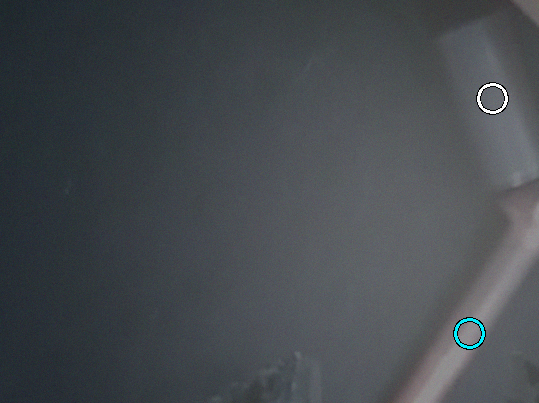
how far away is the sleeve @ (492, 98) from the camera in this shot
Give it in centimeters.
19.0cm.
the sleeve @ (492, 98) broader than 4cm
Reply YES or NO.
NO.
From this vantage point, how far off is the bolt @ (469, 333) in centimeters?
20.4cm.
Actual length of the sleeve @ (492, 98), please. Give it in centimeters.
3.8cm.
